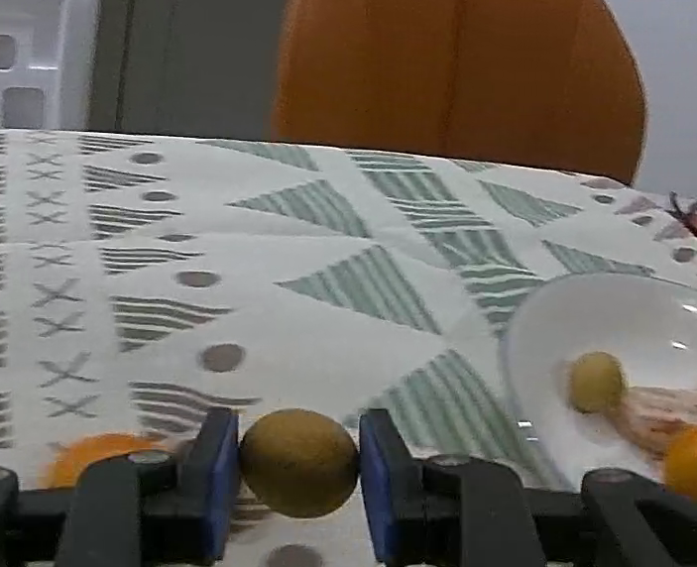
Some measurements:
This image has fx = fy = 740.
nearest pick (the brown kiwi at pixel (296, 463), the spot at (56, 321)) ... the brown kiwi at pixel (296, 463)
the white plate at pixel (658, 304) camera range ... 35.8 cm
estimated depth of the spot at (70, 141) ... 43.2 cm
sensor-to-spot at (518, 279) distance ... 40.2 cm
